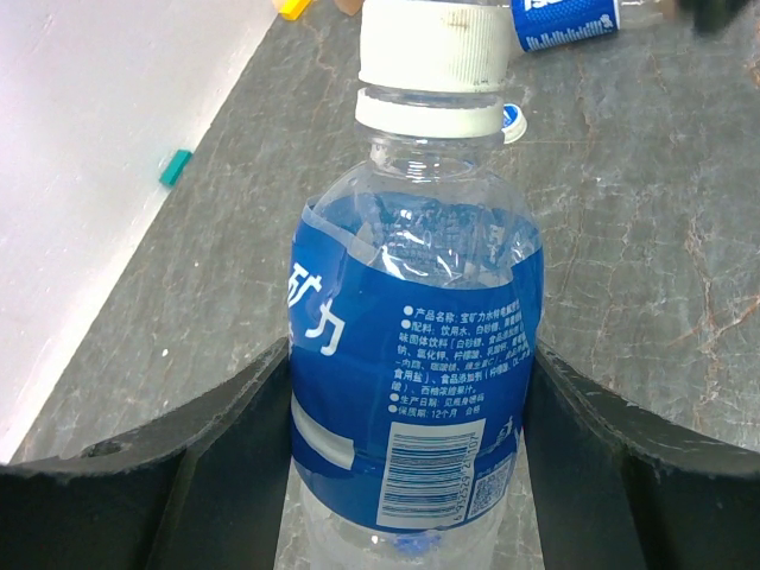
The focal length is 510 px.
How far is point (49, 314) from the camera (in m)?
0.58
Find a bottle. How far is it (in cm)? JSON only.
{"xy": [416, 276], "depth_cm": 9.8}
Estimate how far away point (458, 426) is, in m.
0.11
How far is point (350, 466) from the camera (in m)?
0.12
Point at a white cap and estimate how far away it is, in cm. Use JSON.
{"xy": [437, 44], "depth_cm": 8.8}
